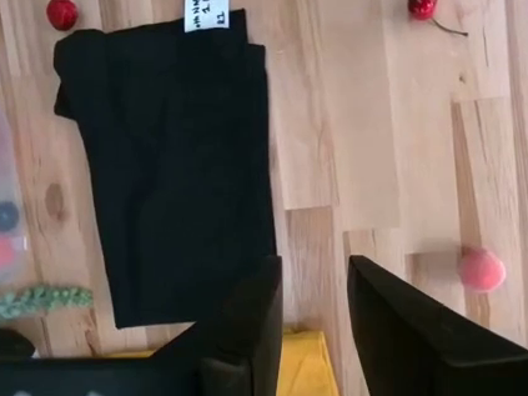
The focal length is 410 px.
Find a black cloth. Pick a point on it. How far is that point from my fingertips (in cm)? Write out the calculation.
Where the fingertips would meet: pixel (319, 272), depth ≈ 10.9 cm
Black cloth: pixel (164, 91), depth ≈ 31.6 cm
Forward = object depth - fingertip depth = 31.6 - 10.9 = 20.7 cm
Right of the fingertips ≈ -10.2 cm
Down from the fingertips ≈ -10.6 cm
Straight-line distance = sqrt(forward^2 + right^2 + down^2) = sqrt(20.7^2 + (-10.2)^2 + (-10.6)^2) = 25.4 cm
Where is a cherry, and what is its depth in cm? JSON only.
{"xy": [421, 4], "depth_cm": 28.5}
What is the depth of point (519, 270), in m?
0.31
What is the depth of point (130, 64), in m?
0.31
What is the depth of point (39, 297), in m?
0.35
